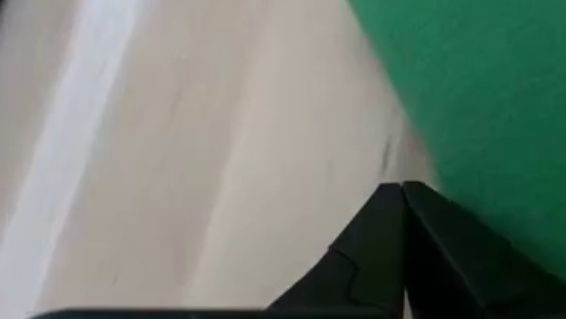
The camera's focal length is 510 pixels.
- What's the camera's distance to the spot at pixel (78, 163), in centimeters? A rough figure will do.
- 15 cm
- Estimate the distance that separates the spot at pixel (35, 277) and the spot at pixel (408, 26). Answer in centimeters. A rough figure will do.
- 12 cm
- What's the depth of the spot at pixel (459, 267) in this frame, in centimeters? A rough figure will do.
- 7 cm
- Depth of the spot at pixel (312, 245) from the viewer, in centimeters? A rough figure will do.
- 13 cm
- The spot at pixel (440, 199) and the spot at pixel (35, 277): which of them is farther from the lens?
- the spot at pixel (35, 277)
